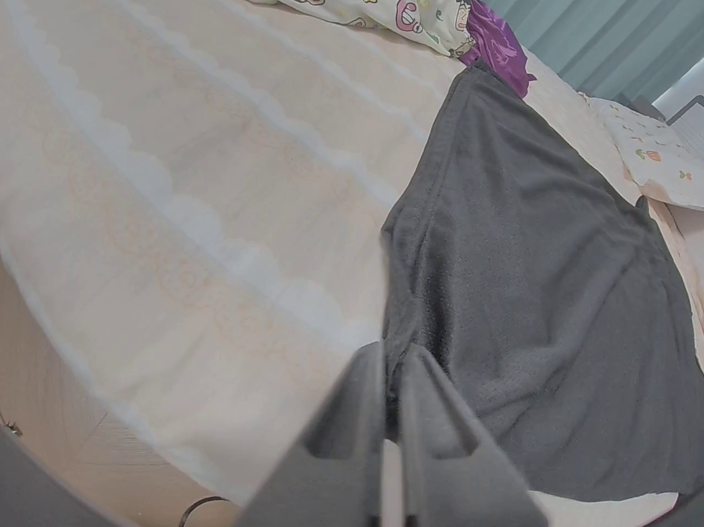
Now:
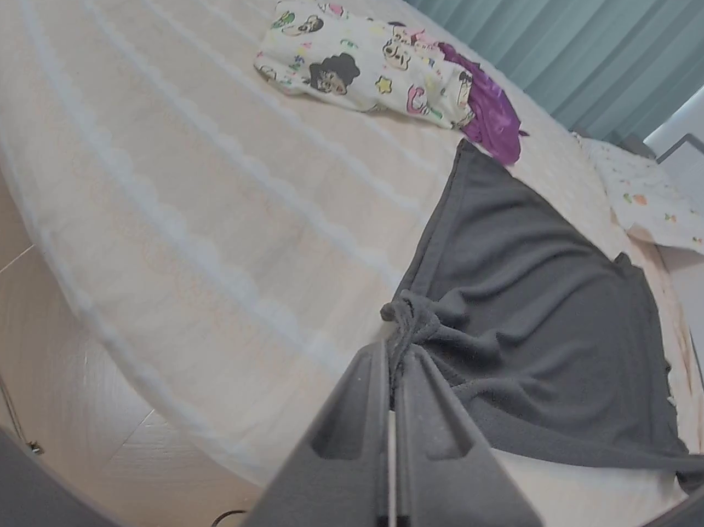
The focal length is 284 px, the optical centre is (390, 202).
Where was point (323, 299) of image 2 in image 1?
[269, 203]
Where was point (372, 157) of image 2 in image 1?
[353, 63]
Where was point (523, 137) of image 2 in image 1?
[530, 79]
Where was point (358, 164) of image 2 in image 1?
[335, 67]
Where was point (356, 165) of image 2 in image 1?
[333, 68]
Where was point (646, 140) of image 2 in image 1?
[655, 103]
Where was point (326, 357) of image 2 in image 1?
[265, 283]
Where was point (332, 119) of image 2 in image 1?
[307, 26]
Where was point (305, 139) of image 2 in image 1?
[271, 39]
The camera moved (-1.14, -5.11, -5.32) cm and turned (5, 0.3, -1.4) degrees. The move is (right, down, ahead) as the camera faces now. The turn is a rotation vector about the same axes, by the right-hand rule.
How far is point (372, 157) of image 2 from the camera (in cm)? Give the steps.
In image 1: (353, 63)
Lens distortion: too large to triangulate
Depth ≈ 28.4 cm
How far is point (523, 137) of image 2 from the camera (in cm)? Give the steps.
In image 1: (530, 79)
Lens distortion: too large to triangulate
Depth ≈ 63.4 cm
